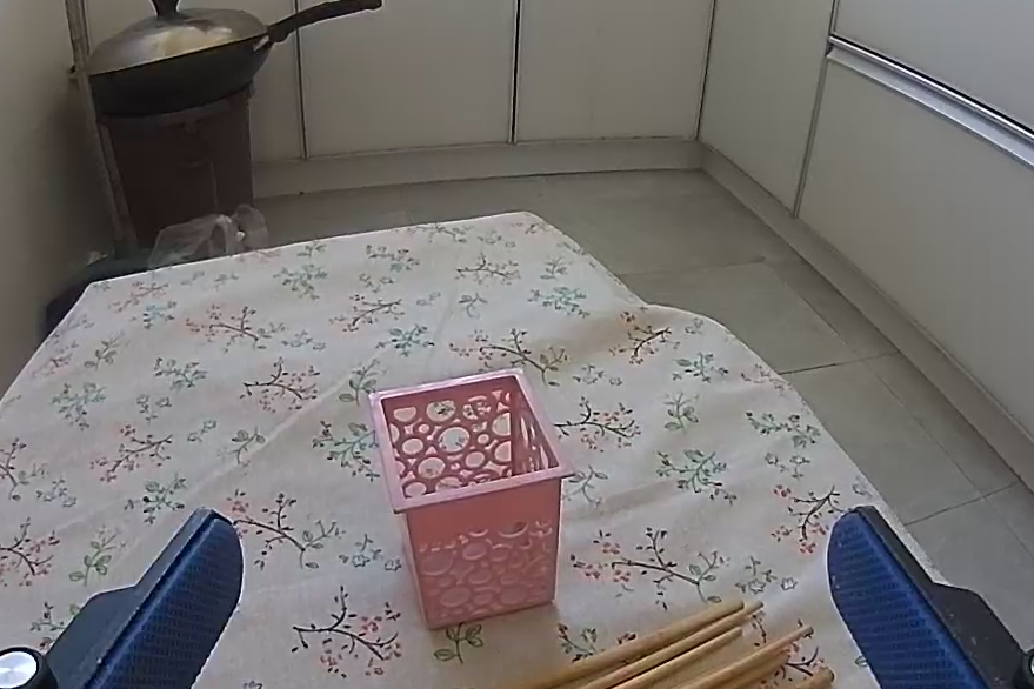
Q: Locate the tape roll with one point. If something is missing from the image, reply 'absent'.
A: absent
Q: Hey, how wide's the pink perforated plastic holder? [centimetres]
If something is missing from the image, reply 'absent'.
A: I'd estimate 7.1 cm.
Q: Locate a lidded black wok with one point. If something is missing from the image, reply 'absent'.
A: <193, 49>
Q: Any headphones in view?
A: no
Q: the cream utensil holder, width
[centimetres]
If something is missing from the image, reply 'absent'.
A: absent
